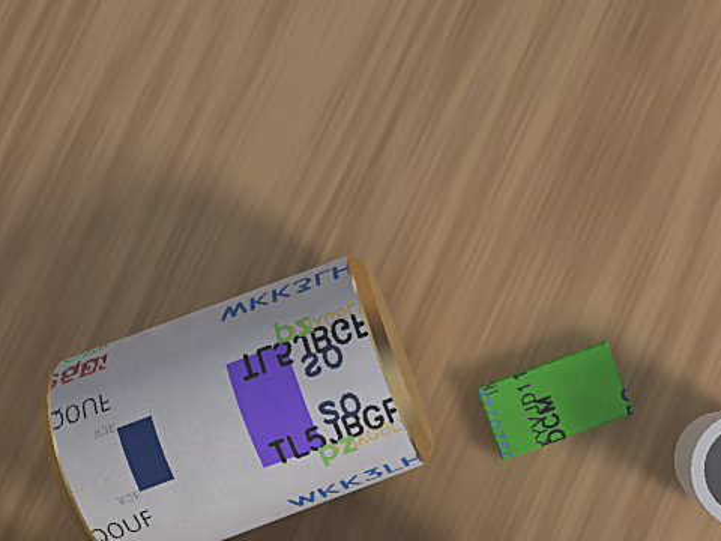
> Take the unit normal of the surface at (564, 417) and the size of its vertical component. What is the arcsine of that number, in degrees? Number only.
90
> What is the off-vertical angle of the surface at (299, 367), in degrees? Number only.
82
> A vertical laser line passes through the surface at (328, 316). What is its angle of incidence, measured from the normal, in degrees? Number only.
28
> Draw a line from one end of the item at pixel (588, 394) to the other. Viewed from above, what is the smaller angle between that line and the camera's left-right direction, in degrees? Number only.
19
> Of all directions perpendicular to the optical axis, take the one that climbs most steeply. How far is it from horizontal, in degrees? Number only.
7
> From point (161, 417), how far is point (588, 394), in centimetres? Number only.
15.0
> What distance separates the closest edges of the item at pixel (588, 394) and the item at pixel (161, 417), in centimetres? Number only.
2.0
